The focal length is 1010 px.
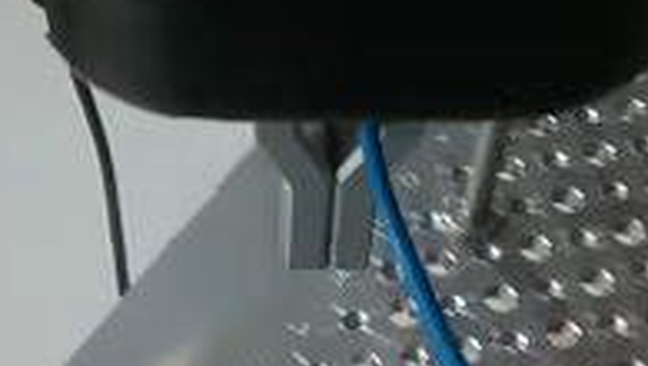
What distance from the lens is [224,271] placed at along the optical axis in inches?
11.97

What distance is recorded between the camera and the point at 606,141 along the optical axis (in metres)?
0.33

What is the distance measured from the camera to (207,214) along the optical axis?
0.31m

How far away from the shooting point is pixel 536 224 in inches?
12.20

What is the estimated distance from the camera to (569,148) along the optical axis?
324mm

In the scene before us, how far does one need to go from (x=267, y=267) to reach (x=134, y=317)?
1.67 inches

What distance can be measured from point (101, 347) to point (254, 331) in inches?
1.78

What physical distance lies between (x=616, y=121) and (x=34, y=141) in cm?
92.0

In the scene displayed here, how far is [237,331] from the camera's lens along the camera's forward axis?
0.29m

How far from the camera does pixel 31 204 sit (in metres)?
1.10

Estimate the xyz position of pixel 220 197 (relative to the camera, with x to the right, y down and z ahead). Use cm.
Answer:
(-3.3, 0.5, 31.7)

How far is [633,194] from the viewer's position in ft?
1.03

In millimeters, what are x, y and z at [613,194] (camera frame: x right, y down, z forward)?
(88, 4, 316)

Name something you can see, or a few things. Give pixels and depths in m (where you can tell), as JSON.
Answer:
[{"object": "post", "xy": [483, 191], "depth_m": 0.295}, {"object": "blue cable", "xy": [443, 364]}]
